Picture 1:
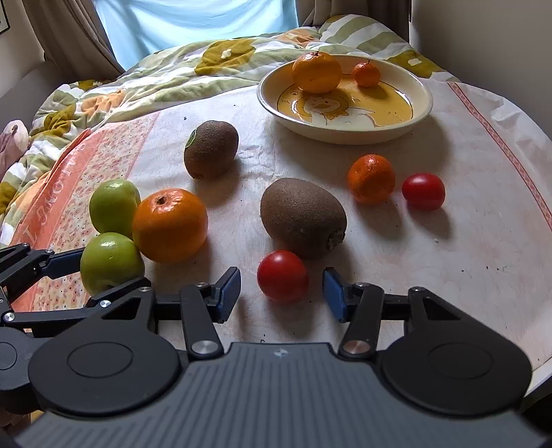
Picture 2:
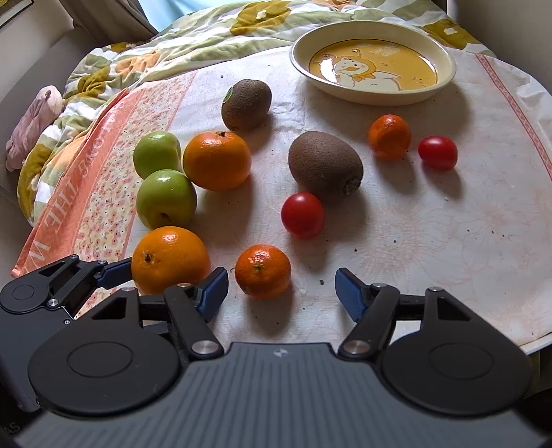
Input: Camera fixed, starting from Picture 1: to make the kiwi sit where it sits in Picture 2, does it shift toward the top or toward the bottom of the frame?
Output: Toward the top.
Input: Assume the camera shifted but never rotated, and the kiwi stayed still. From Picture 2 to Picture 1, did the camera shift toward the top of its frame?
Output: Yes.
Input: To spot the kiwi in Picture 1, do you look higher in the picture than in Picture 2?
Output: No.
